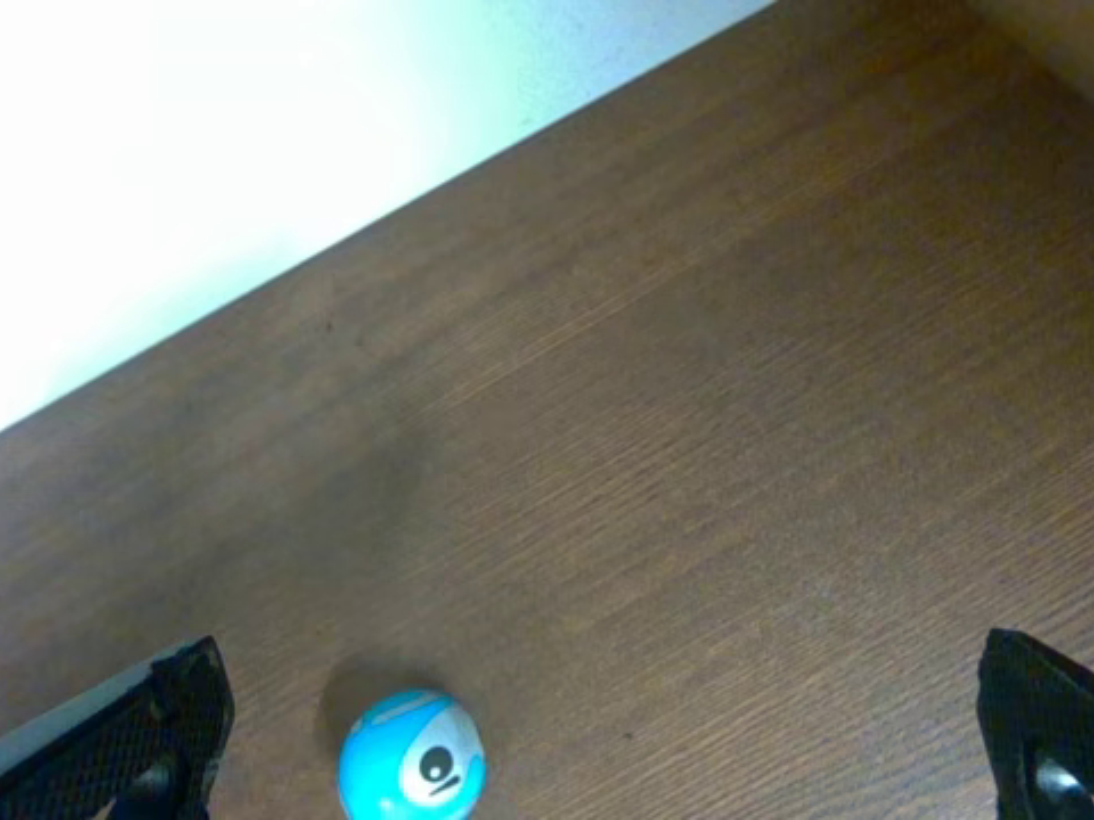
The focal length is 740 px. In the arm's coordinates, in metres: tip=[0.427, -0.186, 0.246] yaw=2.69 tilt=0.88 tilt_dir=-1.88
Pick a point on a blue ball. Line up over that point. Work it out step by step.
Blue ball: pixel (415, 766)
Spot straight below the gripper: (678, 730)
Gap right in the picture ~ -0.097 m
Gap up in the picture ~ -0.015 m
Picture right, in the arm's axes = (cos(yaw), sin(yaw)) = (cos(2.69), sin(2.69)) = (-0.900, 0.436)
Picture up, in the arm's axes = (-sin(yaw), cos(yaw)) = (-0.436, -0.900)
Move = gap right * picture right + gap up * picture up = -0.097 * (-0.900, 0.436) + (-0.015) * (-0.436, -0.900) = (0.094, -0.029) m
Target = tip + move = (0.427, -0.186) + (0.094, -0.029) = (0.521, -0.215) m
Distance to move = sqrt(0.094**2 + (-0.029)**2) = 0.098 m
Lined up to begin with (within 0.02 m)? 0.098 >= 0.02, so no
